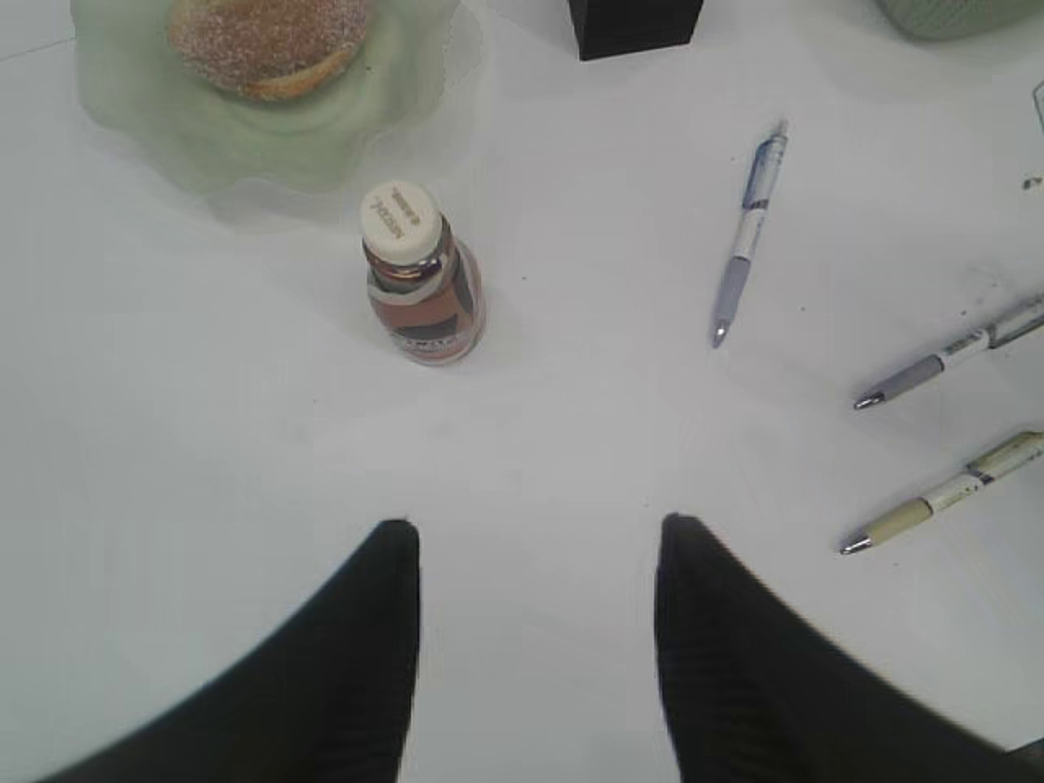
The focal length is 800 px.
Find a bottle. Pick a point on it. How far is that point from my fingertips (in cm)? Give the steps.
Where the fingertips would meet: pixel (537, 575), depth: about 12.0 cm
Bottle: pixel (426, 281), depth: about 34.9 cm
Ahead = object depth - fingertip depth = 34.9 - 12.0 = 22.9 cm
Right of the fingertips: about -4.4 cm
Down from the fingertips: about -6.8 cm
Total distance = sqrt(ahead^2 + right^2 + down^2) = sqrt(22.9^2 + (-4.4)^2 + (-6.8)^2) = 24.3 cm
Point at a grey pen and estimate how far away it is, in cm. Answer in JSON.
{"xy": [770, 154], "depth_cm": 48.9}
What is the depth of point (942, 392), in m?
0.469
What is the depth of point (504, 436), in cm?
46.2
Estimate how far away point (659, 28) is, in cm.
49.3
